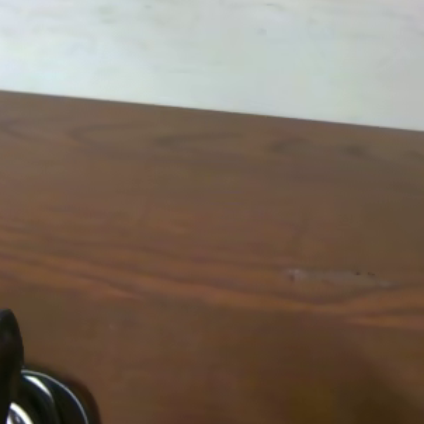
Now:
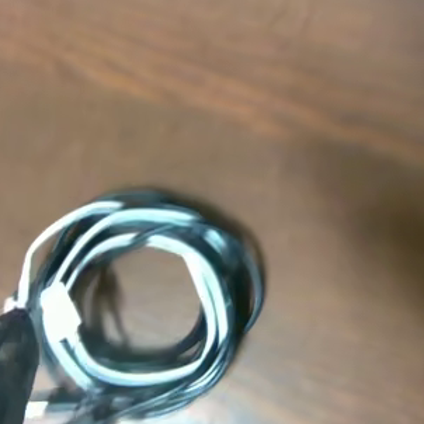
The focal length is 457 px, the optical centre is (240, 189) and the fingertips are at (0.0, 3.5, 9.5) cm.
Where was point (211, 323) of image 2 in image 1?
out of view
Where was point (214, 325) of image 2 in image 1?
out of view
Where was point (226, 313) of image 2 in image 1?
out of view
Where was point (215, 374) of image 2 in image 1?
out of view
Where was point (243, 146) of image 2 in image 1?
[77, 311]
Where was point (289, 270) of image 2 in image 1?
[125, 417]
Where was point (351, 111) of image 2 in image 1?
[187, 274]
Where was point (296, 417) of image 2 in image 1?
out of view
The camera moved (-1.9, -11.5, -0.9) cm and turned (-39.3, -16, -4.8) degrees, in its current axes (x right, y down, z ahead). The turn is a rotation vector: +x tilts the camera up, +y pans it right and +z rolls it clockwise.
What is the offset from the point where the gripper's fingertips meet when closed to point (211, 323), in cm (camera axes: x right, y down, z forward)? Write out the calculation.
Same point in image 1: out of view, so can't triangulate
Depth by eye ≈ 27.0 cm
Right of the camera = (x - centre x) × depth / focal length = (211 - 240) × 27.0 / 457 = -1.7 cm
Down from the camera = (y - centre y) × depth / focal length = (323 - 189) × 27.0 / 457 = 7.9 cm
From the fingertips = (right, down, depth) - fingertips = (-1.7, 7.9, 27.0) - (0.0, 3.5, 9.5) = (-1.7, 4.4, 17.5) cm
Between the fingers? no
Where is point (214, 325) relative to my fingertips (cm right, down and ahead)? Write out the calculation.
Same point in image 1: out of view, so can't triangulate
Depth by eye ≈ 27.0 cm
Right of the camera = (x - centre x) × depth / focal length = (214 - 240) × 27.0 / 457 = -1.5 cm
Down from the camera = (y - centre y) × depth / focal length = (325 - 189) × 27.0 / 457 = 8.0 cm
From the fingertips = (right, down, depth) - fingertips = (-1.5, 8.0, 27.0) - (0.0, 3.5, 9.5) = (-1.5, 4.5, 17.5) cm
Between the fingers? no
